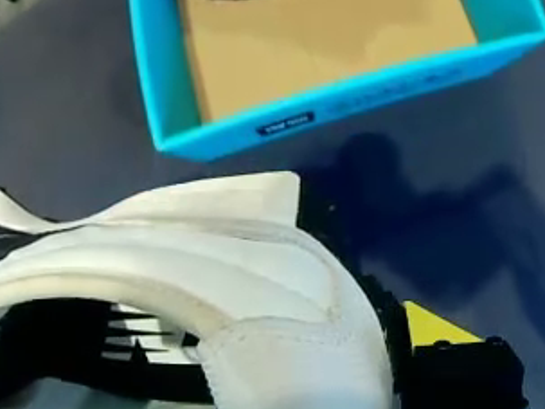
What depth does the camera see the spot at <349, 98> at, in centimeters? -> The spot at <349, 98> sits about 31.5 centimeters away.
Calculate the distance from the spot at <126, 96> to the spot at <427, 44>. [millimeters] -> I get 381 millimeters.
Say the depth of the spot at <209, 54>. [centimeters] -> That's 42.8 centimeters.
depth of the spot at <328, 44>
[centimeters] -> It's about 41.2 centimeters away.
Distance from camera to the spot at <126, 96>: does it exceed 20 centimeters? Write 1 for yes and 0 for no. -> 1
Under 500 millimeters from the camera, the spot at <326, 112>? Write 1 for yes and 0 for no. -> 1
